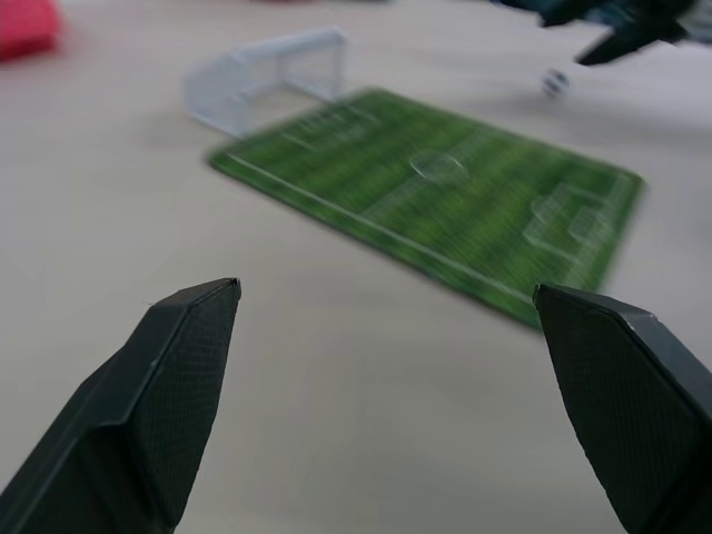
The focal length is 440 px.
From the viewpoint of this photo, the spot at pixel <277, 91> is 14.4 in away.
The spot at pixel <545, 238> is at a depth of 9.2 in.
From the camera's viewpoint, the closer of the spot at pixel <643, 512> and the spot at pixel <560, 224> is the spot at pixel <643, 512>.
The distance of the spot at pixel <452, 314> from the spot at pixel <560, 224> is about 4.0 in.
